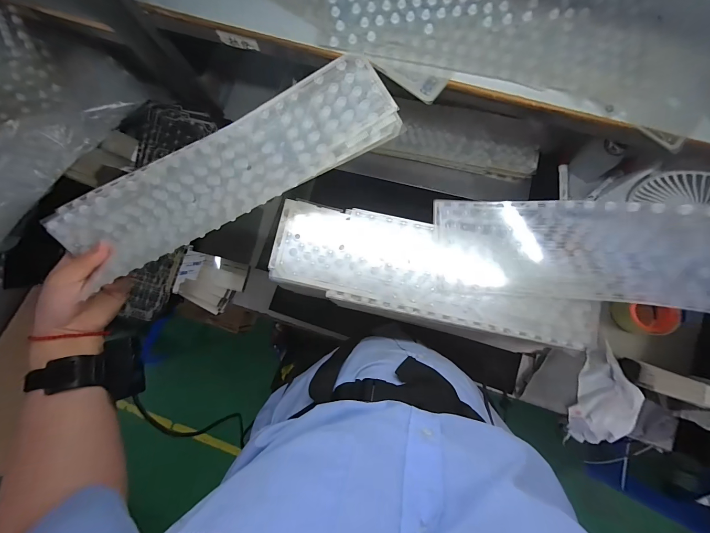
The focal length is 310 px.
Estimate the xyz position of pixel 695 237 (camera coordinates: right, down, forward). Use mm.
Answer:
(339, -29, 305)

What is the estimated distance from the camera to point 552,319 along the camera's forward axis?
0.38 meters

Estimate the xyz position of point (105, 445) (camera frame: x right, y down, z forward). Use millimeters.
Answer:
(-284, 203, 347)

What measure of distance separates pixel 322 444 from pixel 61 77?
744 mm

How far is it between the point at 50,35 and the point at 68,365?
602 millimetres

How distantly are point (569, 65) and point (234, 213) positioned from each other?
1.416 ft

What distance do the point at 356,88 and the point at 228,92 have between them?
0.55 m

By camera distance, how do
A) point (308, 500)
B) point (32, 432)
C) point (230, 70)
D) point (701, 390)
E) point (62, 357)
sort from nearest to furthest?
1. point (308, 500)
2. point (32, 432)
3. point (62, 357)
4. point (701, 390)
5. point (230, 70)

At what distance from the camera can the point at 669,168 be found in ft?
1.59

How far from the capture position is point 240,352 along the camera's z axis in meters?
1.32

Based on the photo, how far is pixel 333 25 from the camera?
15.52 inches

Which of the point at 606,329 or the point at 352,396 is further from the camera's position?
the point at 606,329

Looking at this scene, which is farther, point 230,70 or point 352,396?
point 230,70

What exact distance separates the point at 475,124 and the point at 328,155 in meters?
0.42

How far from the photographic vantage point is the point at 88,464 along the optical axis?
0.33 meters

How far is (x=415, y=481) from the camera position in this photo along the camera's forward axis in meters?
0.23

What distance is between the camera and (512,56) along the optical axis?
0.38 meters

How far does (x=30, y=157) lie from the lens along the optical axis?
55.3cm

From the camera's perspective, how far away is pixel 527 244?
38.6 centimetres

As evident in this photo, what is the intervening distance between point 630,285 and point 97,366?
639 millimetres

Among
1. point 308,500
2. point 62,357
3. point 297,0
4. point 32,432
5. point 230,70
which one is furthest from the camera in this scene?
point 230,70

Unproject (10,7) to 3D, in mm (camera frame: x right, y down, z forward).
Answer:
(-564, -425, 501)

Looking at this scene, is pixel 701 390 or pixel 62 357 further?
pixel 701 390
